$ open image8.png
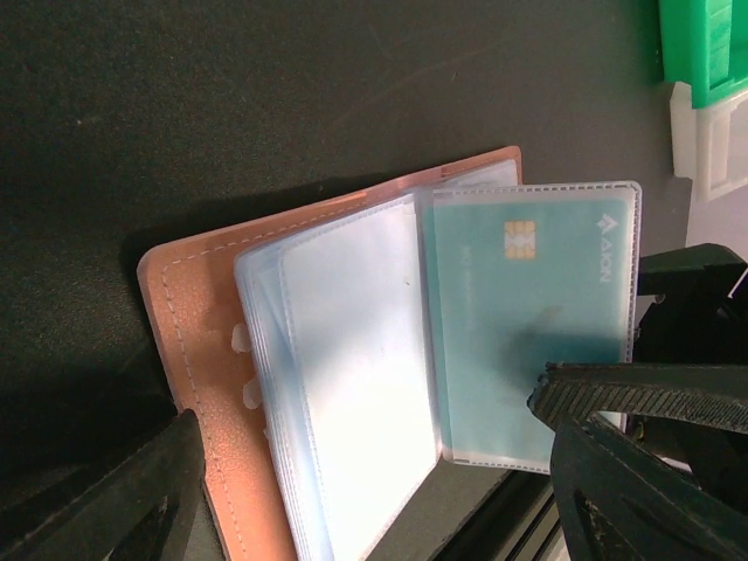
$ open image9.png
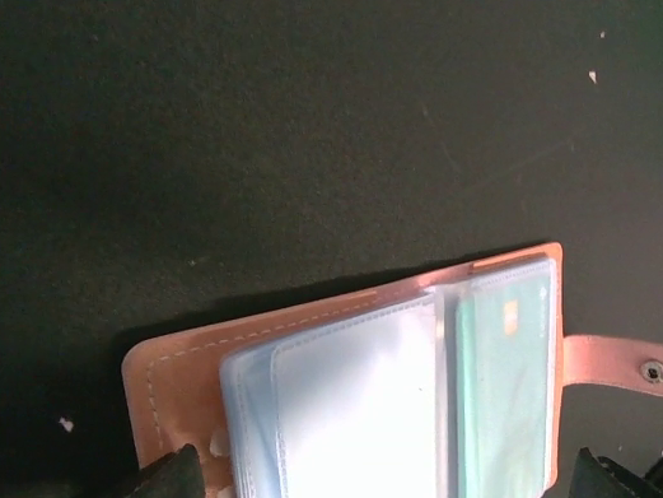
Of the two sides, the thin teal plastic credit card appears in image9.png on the right.
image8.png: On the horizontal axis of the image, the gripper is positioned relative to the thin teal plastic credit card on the left.
